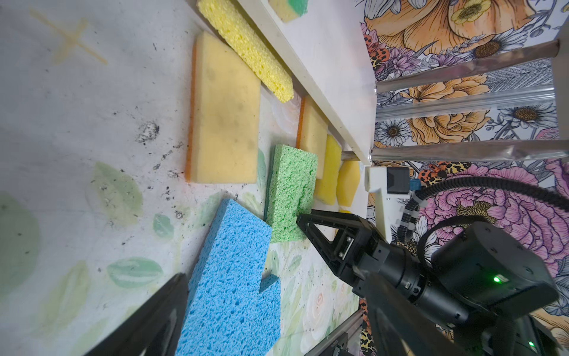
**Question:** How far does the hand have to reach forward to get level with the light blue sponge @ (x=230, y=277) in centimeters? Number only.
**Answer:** 6.4

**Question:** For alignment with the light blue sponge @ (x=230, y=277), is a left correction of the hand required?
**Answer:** Yep

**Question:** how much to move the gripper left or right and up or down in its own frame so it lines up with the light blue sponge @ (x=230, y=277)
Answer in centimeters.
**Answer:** left: 4.2, down: 7.8

